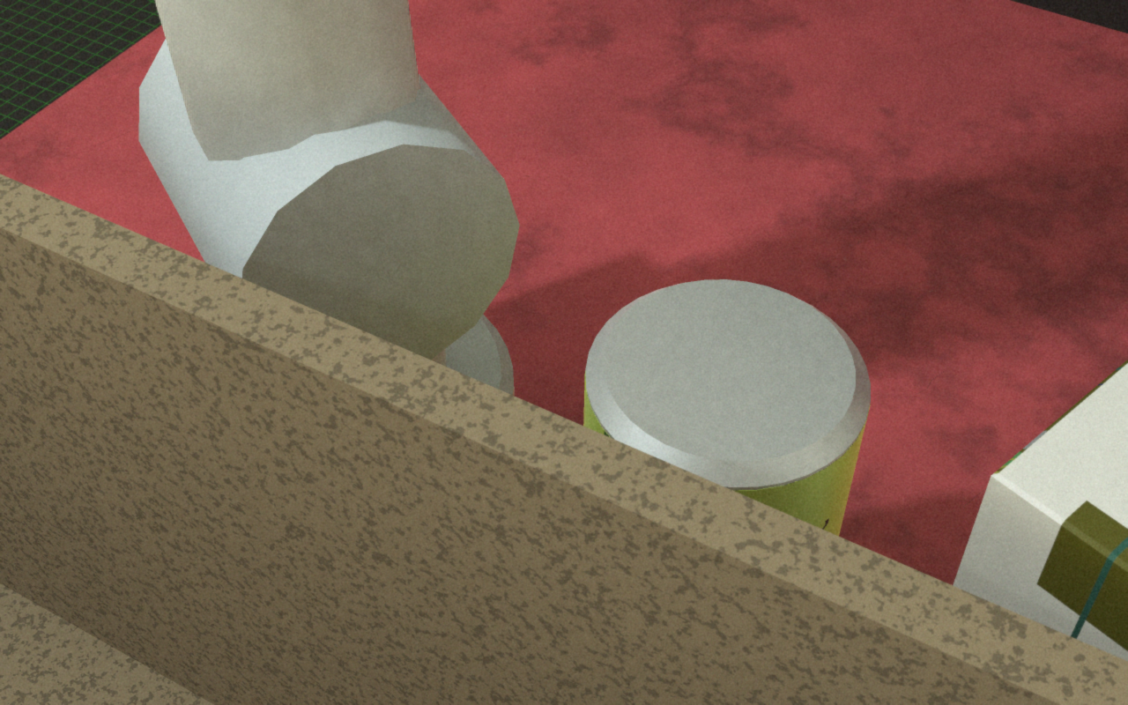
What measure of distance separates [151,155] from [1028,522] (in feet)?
0.852

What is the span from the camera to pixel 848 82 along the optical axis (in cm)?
61.7

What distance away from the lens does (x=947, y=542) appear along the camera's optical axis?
1.458ft

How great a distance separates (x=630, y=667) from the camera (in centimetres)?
27.0

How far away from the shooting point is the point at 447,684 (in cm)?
31.5

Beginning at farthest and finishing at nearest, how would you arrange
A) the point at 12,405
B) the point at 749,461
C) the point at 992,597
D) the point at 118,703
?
1. the point at 118,703
2. the point at 12,405
3. the point at 749,461
4. the point at 992,597

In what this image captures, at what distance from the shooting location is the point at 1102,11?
25.38 inches

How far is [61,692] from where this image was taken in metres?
0.401

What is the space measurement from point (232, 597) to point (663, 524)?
150 millimetres

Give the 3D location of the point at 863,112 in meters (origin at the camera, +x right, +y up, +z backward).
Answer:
(0.126, 0.101, -0.602)

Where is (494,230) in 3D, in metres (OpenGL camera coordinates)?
(-0.018, 0.032, -0.374)

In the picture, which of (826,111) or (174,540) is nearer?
(174,540)

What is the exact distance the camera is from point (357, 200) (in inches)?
13.55

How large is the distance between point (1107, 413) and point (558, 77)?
0.400 metres

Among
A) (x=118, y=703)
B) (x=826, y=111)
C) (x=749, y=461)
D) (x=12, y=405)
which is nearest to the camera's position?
(x=749, y=461)

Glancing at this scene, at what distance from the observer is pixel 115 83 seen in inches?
24.11

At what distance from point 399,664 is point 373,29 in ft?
0.480

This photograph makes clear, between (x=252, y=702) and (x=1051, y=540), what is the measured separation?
228 mm

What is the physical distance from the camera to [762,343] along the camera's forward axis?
33.3 centimetres

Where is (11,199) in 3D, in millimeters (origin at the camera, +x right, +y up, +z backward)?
(-114, 31, -292)

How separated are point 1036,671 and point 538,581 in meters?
0.092

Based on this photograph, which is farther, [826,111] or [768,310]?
[826,111]

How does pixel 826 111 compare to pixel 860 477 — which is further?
pixel 826 111
